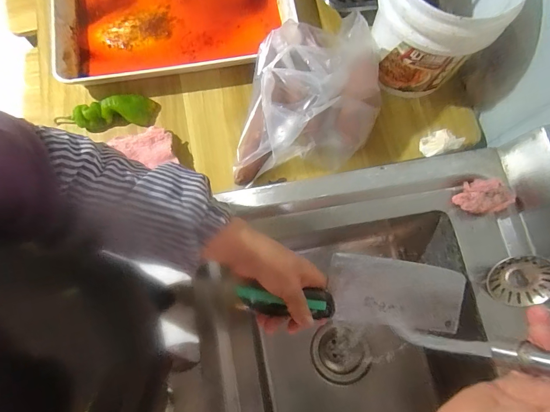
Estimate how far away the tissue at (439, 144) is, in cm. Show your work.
Endpoints: (418, 149), (465, 138)
True size ≈ 7.2 cm
Size in the image = √((465 − 418)² + (149 − 138)²) = 48 px
Focal length ≈ 330 px
Distance from the camera = focal length × true size / size in the image = 330 × 7.2 / 48 = 49.5 cm
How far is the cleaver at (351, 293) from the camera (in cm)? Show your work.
Endpoints: (236, 285), (460, 309)
True size ≈ 25.4 cm
Size in the image = √((460 − 236)² + (309 − 285)²) = 225 px
Distance from the camera = focal length × true size / size in the image = 330 × 25.4 / 225 = 37.3 cm
